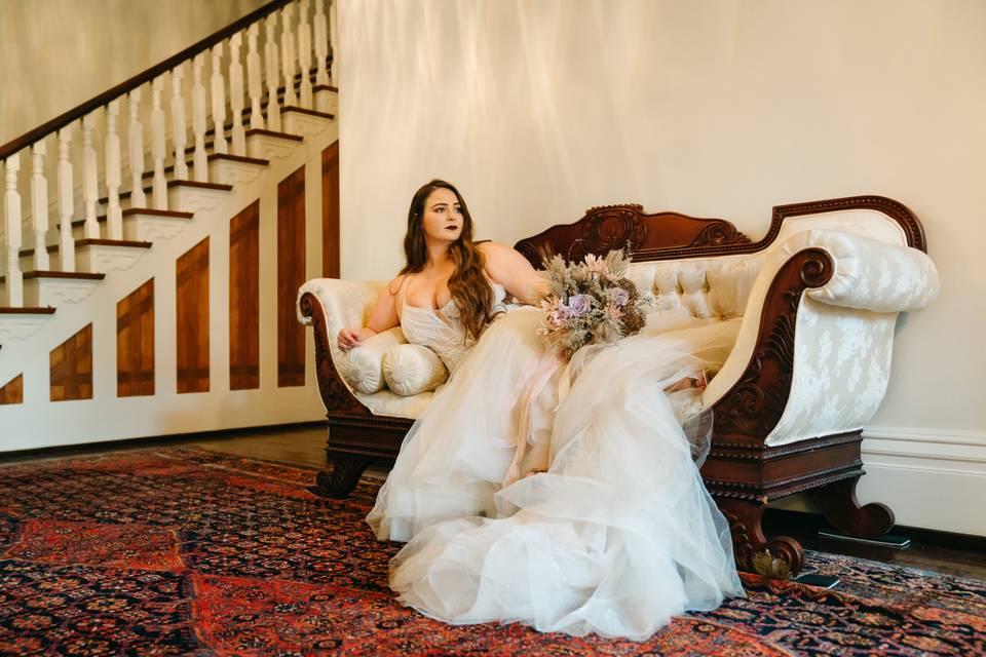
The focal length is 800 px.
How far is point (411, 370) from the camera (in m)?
2.90
